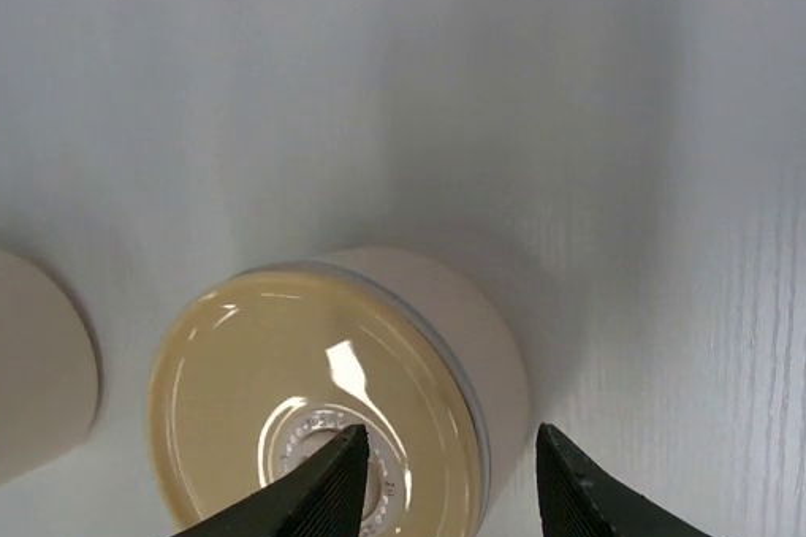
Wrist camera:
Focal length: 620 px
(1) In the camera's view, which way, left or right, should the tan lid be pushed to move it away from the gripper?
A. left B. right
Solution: A
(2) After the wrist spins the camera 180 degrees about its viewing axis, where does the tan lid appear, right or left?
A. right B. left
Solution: A
